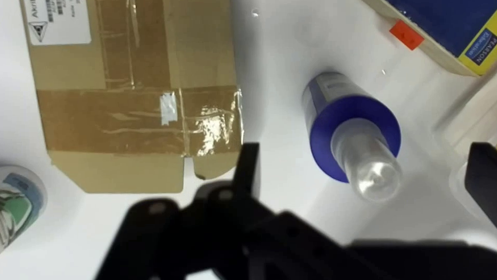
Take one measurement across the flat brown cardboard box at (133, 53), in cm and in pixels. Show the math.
Real size ≈ 15.2 cm
Endpoints: (31, 63), (231, 45)
Size in pixels = √((231 − 31)² + (63 − 45)²) = 201 px
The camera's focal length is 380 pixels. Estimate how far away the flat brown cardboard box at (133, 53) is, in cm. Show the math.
Depth = focal length × real size ÷ size in pixels = 380 × 15.2 ÷ 201 = 28.7 cm
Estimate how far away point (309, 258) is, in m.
0.082
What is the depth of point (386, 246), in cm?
9.6
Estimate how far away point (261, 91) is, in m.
0.344
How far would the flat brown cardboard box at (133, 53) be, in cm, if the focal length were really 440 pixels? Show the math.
Depth = focal length × real size ÷ size in pixels = 440 × 15.2 ÷ 201 = 33.3 cm
